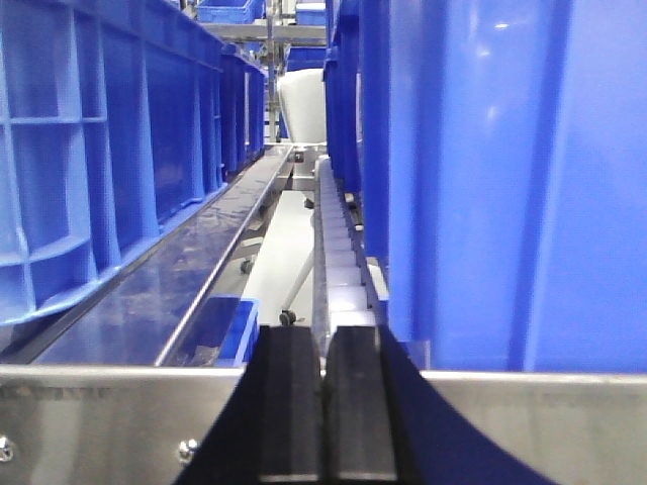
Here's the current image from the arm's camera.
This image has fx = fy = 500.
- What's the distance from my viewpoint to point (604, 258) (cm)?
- Roughly 17.8 centimetres
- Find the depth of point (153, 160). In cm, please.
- Roughly 34.0 centimetres
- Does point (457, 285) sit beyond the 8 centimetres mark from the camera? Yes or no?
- Yes
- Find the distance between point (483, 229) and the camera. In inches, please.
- Roughly 6.9 inches
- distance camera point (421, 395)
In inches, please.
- Roughly 3.3 inches
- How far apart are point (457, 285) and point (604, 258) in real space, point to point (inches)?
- Roughly 2.0 inches
